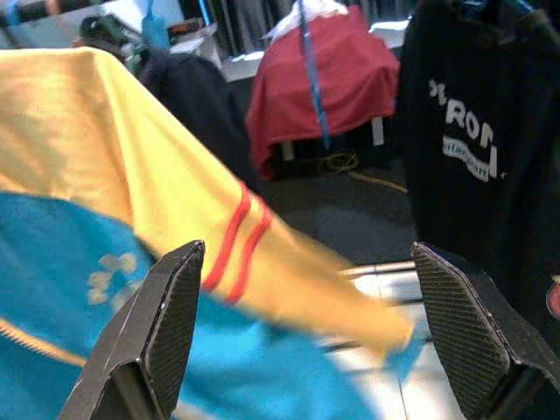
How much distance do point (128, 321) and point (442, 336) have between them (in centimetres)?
7.5

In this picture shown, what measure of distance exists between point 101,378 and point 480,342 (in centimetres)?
7.7

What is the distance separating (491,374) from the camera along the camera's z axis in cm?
7.4

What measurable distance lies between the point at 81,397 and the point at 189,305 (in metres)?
0.033

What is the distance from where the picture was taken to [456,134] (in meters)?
0.514

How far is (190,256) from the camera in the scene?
9.5cm

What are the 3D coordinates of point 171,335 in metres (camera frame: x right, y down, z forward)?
(-0.025, 0.029, 0.079)

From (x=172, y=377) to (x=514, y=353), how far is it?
0.229ft

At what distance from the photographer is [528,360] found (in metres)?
0.066

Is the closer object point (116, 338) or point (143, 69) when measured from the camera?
point (116, 338)

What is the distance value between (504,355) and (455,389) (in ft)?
0.077

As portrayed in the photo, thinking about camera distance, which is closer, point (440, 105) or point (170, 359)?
point (170, 359)

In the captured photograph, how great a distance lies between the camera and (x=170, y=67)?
0.516 metres

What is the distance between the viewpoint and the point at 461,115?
49.0 centimetres

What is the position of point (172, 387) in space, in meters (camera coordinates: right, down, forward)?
(-0.024, 0.040, 0.078)

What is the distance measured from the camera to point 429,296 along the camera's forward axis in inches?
4.13

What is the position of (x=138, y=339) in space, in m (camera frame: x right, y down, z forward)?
(-0.028, 0.027, 0.070)

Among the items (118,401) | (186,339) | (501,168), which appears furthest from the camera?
(501,168)

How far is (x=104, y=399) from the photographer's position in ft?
0.204

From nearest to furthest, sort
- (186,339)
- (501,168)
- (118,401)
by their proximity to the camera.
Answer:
(118,401)
(186,339)
(501,168)

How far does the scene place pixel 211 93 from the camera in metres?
0.582

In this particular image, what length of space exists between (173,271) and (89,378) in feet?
0.095

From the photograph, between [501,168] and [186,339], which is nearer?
[186,339]
